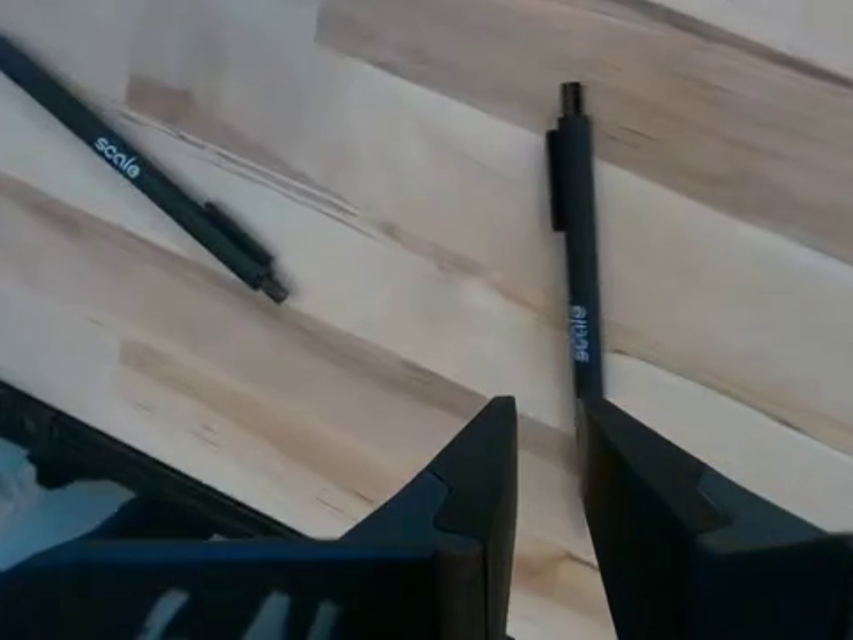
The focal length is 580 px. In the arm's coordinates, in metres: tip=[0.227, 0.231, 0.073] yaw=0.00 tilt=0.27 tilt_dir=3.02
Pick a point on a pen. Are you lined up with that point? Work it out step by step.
Pen: pixel (576, 249)
Going straight down, the gripper lands at: (598, 301)
Error right in the picture ≈ -0.007 m
Error up in the picture ≈ 0.016 m
Picture right, in the arm's axes = (cos(yaw), sin(yaw)) = (cos(0.00), sin(0.00)) = (1.000, 0.000)
Picture up, in the arm's axes = (-sin(yaw), cos(yaw)) = (0.000, 1.000)
Move = error right × picture right + error up × picture up = -0.007 × (1.000, 0.000) + 0.016 × (0.000, 1.000) = (-0.007, 0.016) m
Target = tip + move = (0.227, 0.231) + (-0.007, 0.016) = (0.220, 0.247) m
Distance to move = √((-0.007)² + 0.016²) = 0.017 m
Lined up (within 0.02 m)? 0.017 < 0.02, so yes
